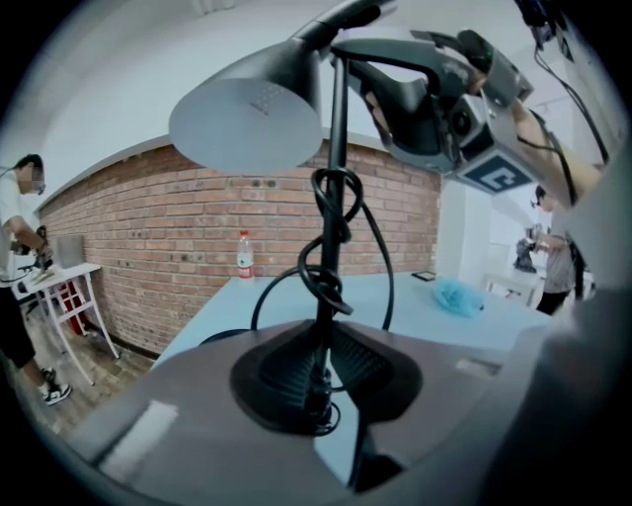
What is the range offset of the spot at pixel [226, 289] behind the spot at pixel [222, 309]? Answer: 5.4 inches.
What's the range from the camera to the spot at pixel [343, 172]? Answer: 3.7 inches.
Please tell me the depth of the spot at pixel [264, 246] as seen from the camera. Answer: 26.4 inches.
Is the spot at pixel [420, 172] or is the spot at pixel [227, 312] the farther one from the camera? Answer: The spot at pixel [420, 172].
Please tell me the depth of the spot at pixel [355, 279] as seen from the camera. Answer: 27.7 inches.
For the log: distance between the spot at pixel [343, 172] and the spot at pixel [227, 312]? Answer: 18.4 inches.
